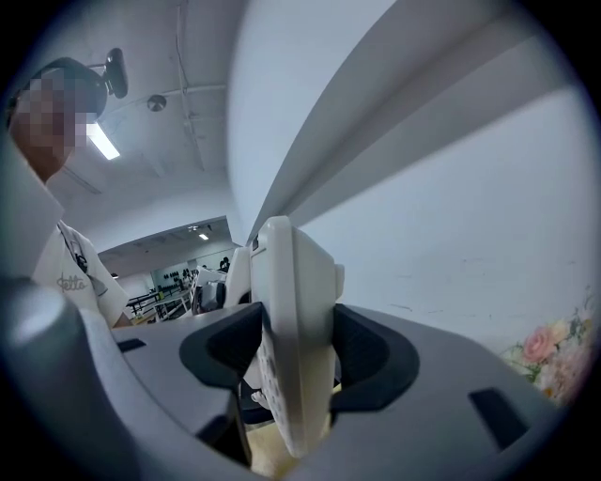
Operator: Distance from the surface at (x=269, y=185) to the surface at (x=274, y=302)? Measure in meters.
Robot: 0.521
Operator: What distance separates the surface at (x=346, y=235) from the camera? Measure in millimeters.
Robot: 480
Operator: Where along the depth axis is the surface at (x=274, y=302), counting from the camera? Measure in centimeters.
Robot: 7.4
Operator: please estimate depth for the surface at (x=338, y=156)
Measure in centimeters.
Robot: 41.5
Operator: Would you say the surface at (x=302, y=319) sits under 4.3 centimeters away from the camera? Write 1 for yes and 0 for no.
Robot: 0
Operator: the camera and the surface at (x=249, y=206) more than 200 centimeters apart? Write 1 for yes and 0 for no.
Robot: 0
